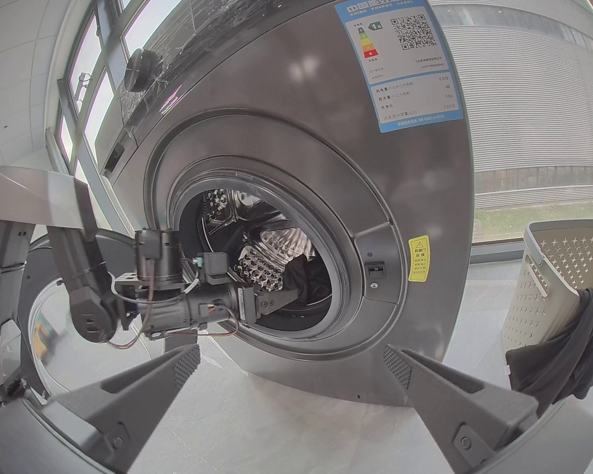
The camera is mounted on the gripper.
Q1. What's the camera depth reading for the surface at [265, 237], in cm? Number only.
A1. 64.1

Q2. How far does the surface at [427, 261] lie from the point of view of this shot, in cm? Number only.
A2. 17.5

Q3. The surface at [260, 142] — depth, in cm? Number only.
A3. 18.4

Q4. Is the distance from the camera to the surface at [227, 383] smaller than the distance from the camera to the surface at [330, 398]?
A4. No

